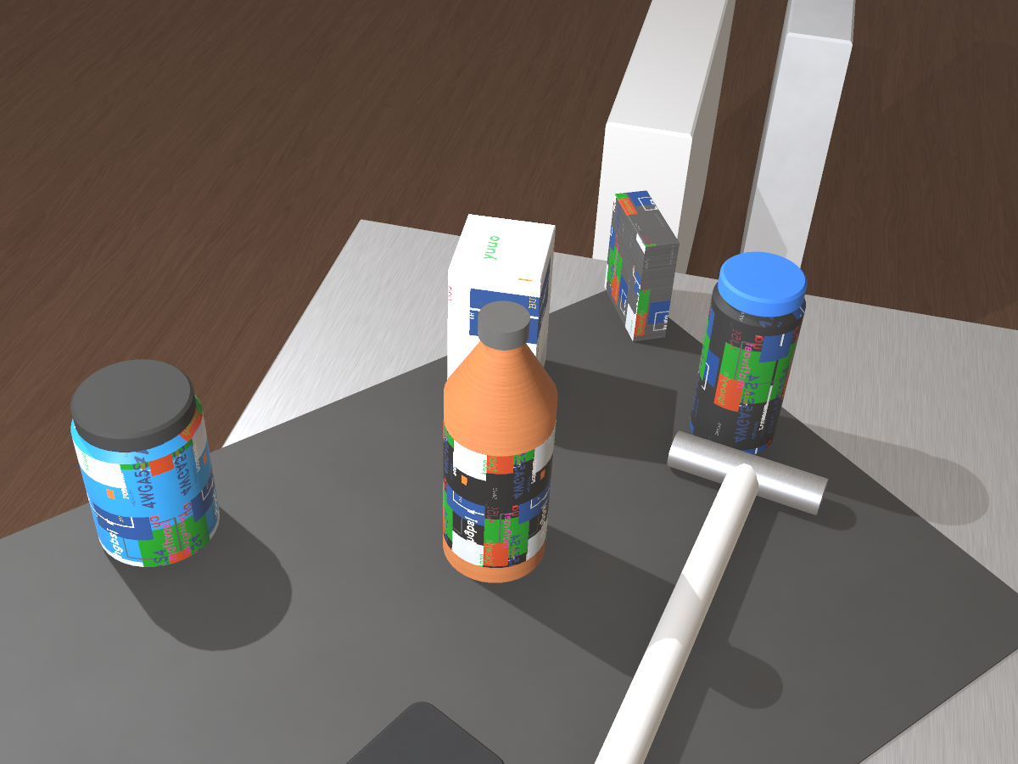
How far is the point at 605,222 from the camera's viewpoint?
186.8 cm

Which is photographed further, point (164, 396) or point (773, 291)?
point (773, 291)

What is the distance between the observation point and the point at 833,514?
87.2 centimetres

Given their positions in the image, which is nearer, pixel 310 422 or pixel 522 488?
pixel 522 488

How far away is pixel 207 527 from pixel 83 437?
0.110 meters

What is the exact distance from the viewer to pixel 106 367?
2.554 feet

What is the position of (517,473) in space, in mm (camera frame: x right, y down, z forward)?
(5, 55, 749)

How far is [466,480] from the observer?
29.88 inches

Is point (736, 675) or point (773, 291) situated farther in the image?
point (773, 291)

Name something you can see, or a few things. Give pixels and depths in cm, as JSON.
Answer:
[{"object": "jar", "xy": [145, 462], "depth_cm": 74.5}]

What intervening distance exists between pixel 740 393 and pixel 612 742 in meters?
0.278

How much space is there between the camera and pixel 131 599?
0.791 metres

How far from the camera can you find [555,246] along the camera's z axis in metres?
2.657

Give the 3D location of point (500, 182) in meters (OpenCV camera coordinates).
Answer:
(-0.019, -0.458, 2.843)

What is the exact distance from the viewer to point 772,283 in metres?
0.830

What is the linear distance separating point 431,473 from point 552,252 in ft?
0.607

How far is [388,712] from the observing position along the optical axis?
2.410 feet

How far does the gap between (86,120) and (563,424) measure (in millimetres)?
2409
